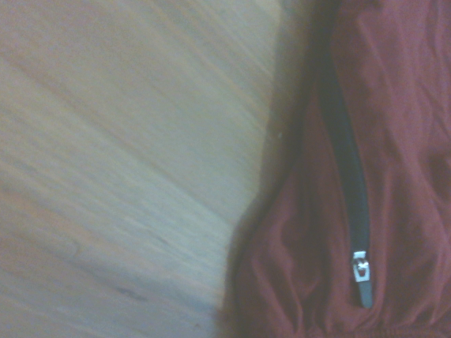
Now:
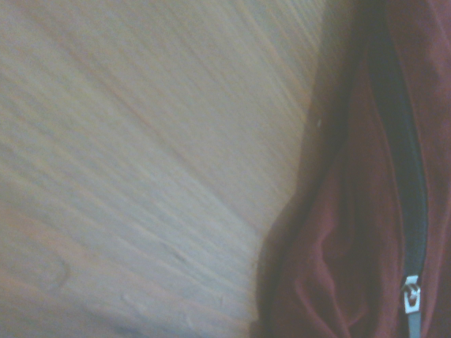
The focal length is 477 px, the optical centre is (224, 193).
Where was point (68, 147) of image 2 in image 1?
[73, 165]
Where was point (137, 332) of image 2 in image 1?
[132, 293]
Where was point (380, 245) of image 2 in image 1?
[328, 225]
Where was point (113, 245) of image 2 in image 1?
[109, 231]
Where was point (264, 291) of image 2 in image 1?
[237, 267]
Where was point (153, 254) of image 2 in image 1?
[141, 237]
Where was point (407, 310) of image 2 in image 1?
[358, 279]
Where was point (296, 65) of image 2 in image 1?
[253, 91]
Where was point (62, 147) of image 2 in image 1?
[69, 165]
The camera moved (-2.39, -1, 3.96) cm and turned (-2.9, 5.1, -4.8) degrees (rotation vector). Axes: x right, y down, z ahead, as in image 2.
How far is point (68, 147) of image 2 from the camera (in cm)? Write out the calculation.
Match in image 1: (73, 165)
Lens distortion: small
With the camera's turn undone = (73, 165) rotated by (2.9, -5.1, 4.8) degrees = (28, 124)
Shift in x = 28 - 68 = -40 px
Pixels from centre = 28 - 224 = -196 px
Depth = (focal length · move right - pixels from centre · move ahead) / shift = (477 · (-2.39) - (-196) · 3.96) / (-40) = (-1140.03 - (-776.16)) / (-40) = -363.87 / (-40) = 9.1 cm
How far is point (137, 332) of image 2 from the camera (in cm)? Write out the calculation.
Match in image 1: (132, 293)
Lens distortion: small
With the camera's turn undone = (132, 293) rotated by (2.9, -5.1, 4.8) degrees = (81, 260)
Shift in y = 260 - 332 = -72 px
Pixels from centre = 260 - 193 = 67 px
Depth = (focal length · move down - pixels from centre · move ahead) / shift = (477 · (-1) - 67 · 3.96) / (-72) = (-477 - 265.32) / (-72) = -742.32 / (-72) = 10.3 cm
